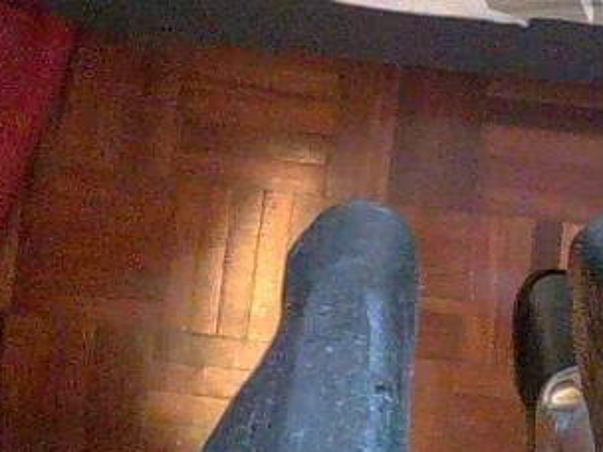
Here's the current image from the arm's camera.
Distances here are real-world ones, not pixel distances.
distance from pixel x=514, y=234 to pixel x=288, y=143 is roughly 0.205 m
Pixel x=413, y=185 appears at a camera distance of 0.660 m.
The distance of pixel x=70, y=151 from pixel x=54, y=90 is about 0.054 m.
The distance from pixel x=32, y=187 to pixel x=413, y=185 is 0.324 m.
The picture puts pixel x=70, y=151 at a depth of 0.713 m.
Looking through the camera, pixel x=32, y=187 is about 0.718 m away.
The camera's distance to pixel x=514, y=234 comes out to 0.645 m.
